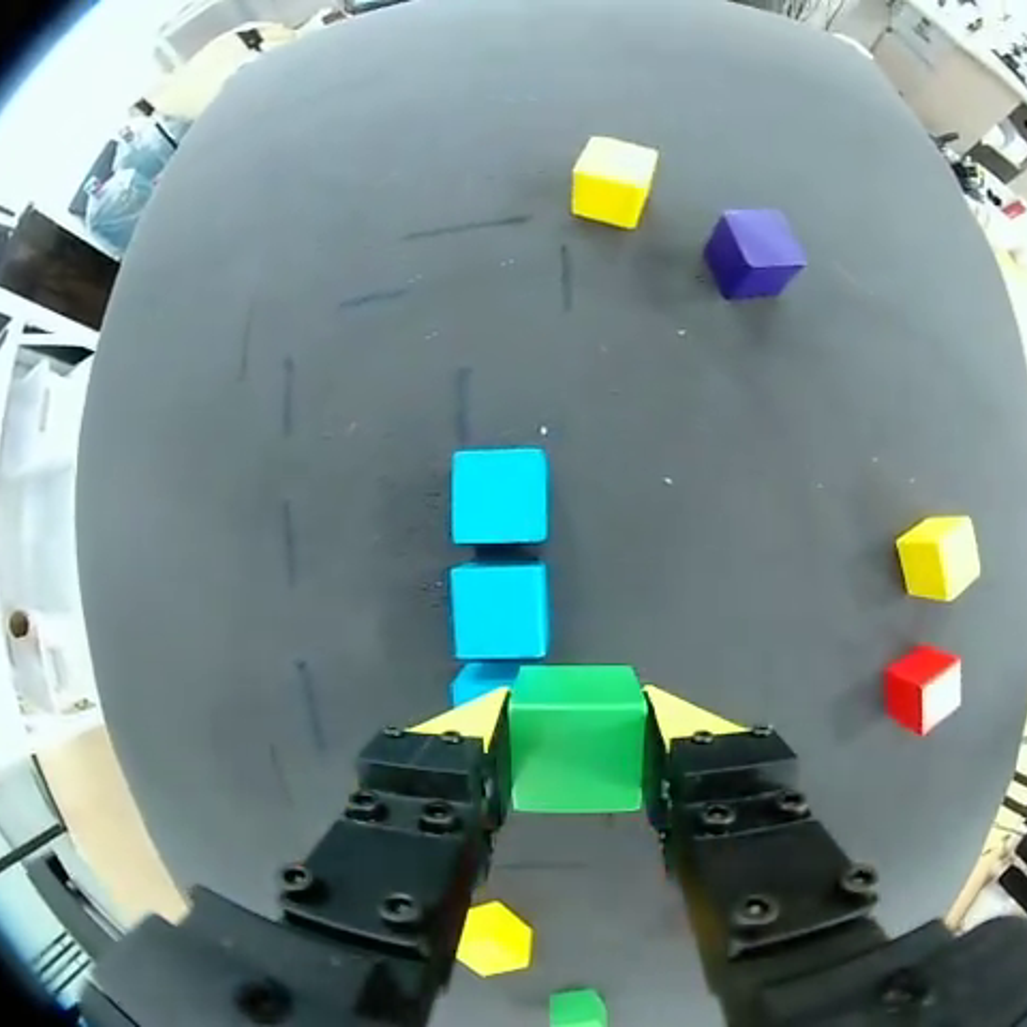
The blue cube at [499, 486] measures 31 mm across.
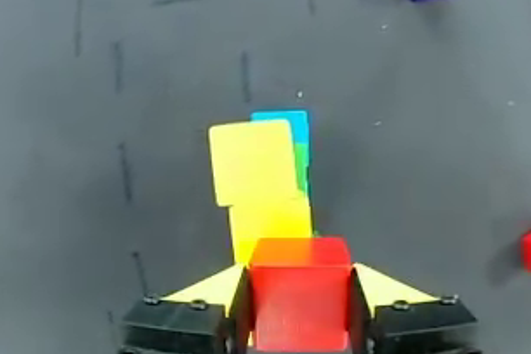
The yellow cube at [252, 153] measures 31 mm across.
